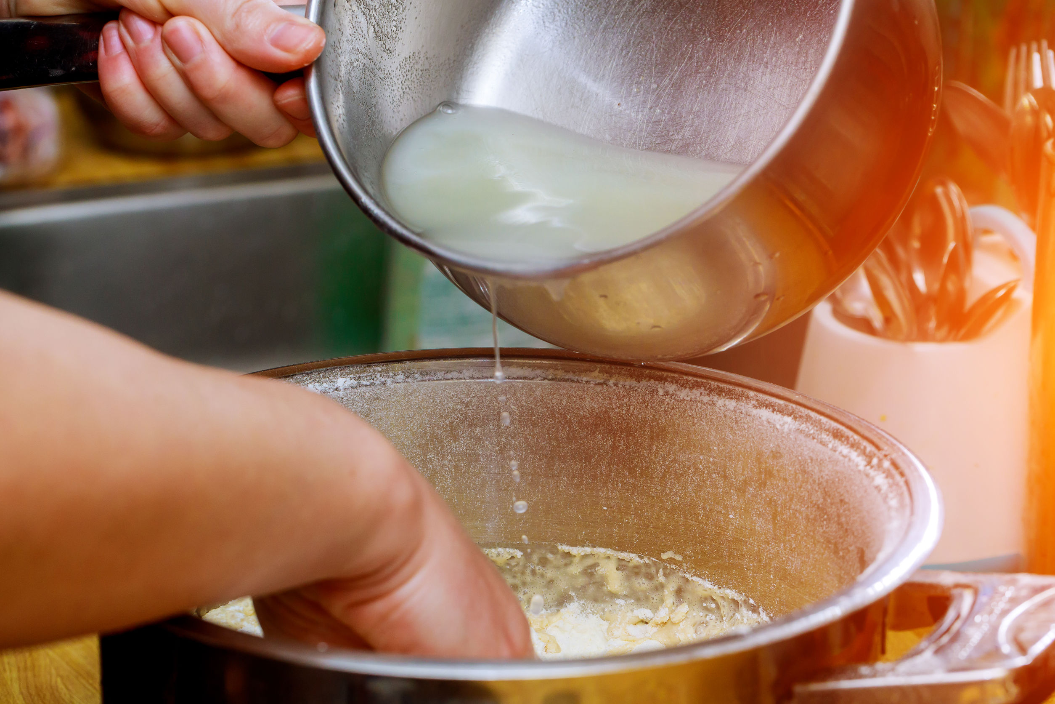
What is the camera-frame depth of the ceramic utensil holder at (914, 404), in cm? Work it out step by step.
Edges: (983, 237), (983, 569)
Physical size parallel to the image plane ≈ 15.1 cm
Apparent size = 569 − 237 = 332 px
Focal length ≈ 2580 px
Depth = focal length × physical size / apparent size = 2580 × 15.1 / 332 = 117.3 cm
